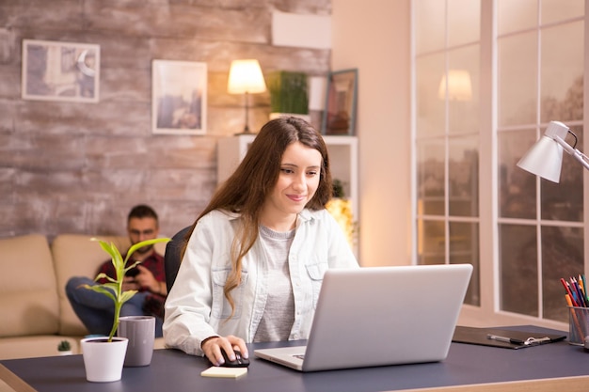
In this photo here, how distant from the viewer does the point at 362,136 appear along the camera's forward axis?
5559 millimetres

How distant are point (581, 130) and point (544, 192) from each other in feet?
1.23

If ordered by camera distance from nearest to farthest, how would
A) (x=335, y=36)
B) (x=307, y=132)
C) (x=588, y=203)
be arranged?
1. (x=307, y=132)
2. (x=588, y=203)
3. (x=335, y=36)

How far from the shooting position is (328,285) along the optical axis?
176 cm

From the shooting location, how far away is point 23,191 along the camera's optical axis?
5.00m

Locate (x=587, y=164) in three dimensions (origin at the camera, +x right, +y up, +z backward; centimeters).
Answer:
(78, 8, -231)

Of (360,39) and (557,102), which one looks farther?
(360,39)

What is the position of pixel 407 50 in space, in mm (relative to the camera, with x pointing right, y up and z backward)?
(662, 851, -5102)

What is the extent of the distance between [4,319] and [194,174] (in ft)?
4.94

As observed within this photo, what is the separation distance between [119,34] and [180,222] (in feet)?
3.92

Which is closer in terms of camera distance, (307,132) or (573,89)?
(307,132)

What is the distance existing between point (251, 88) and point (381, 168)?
93cm

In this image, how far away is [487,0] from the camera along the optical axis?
4.43 meters

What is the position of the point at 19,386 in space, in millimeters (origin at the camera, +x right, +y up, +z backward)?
(-563, -390, -1787)

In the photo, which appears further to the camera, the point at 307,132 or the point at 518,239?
the point at 518,239

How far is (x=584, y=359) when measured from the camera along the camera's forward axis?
199 cm

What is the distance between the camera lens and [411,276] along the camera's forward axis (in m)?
1.85

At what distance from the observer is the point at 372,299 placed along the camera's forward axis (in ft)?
5.98

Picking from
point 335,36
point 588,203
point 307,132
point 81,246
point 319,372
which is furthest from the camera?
point 335,36

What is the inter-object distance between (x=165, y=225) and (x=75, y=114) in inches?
33.7

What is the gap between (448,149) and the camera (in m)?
4.82

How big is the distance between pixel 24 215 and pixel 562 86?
118 inches

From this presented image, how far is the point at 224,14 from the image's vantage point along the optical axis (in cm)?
553
